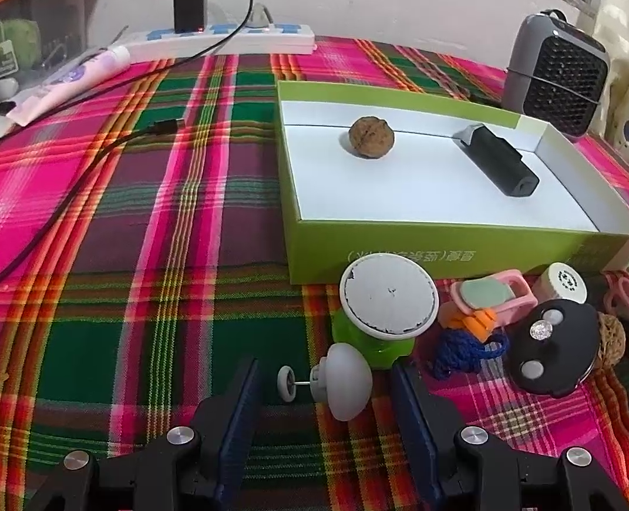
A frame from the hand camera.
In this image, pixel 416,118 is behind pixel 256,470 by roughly 0.149 m.
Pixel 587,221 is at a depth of 0.218 m.
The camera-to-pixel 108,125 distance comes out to 0.233 m.
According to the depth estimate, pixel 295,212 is 0.129 m from the camera.
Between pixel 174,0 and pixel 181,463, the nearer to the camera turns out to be pixel 181,463.
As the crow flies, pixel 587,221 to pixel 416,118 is 0.154 m.
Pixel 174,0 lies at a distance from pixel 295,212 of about 0.375 m.
